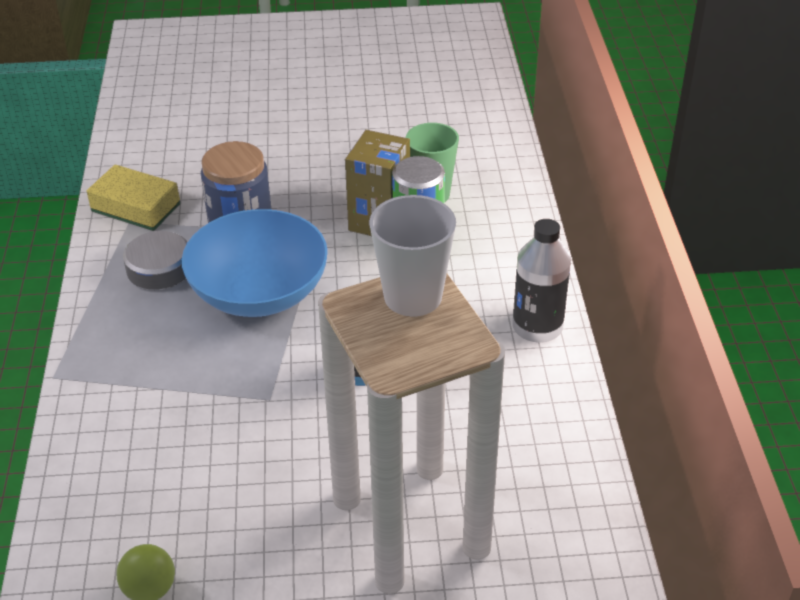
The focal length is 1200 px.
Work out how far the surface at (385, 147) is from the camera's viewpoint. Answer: 5 ft.
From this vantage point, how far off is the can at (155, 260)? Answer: 5 ft.
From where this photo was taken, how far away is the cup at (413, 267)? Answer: 3 ft.
